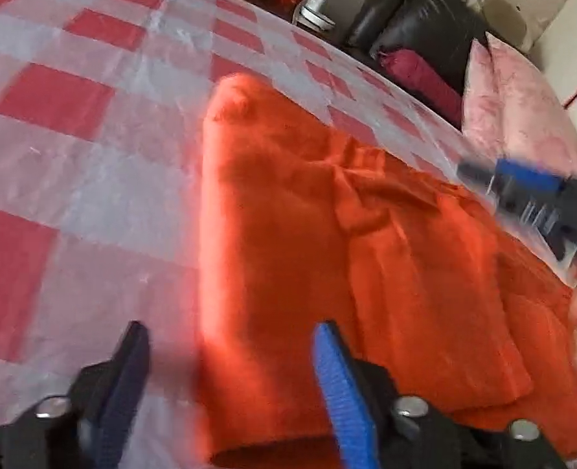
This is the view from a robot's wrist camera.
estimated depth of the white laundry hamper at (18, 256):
no white laundry hamper in this image
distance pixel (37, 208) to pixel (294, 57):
0.356 metres
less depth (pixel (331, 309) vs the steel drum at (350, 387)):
not visible
